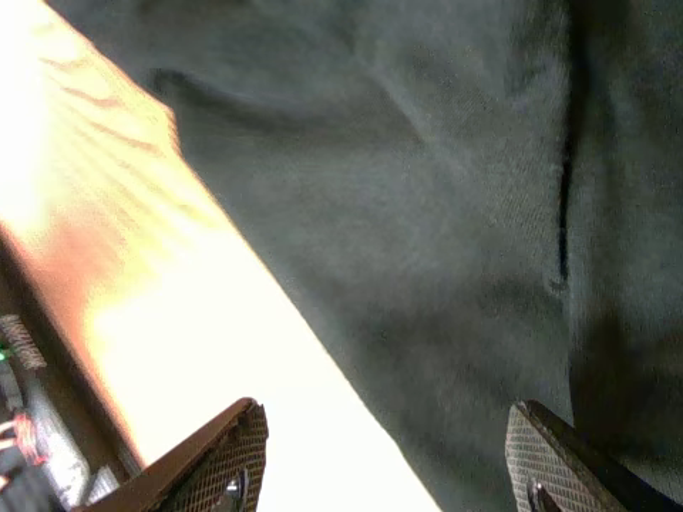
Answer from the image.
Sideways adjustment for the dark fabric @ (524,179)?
From here, 3.2 centimeters right.
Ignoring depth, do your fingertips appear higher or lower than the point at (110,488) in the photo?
In the photo, the fingertips appear higher than the point at (110,488).
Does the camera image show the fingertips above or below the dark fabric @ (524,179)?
The fingertips appear below the dark fabric @ (524,179) in the camera image.
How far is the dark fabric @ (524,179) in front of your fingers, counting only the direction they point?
Close to 3.2 centimeters.
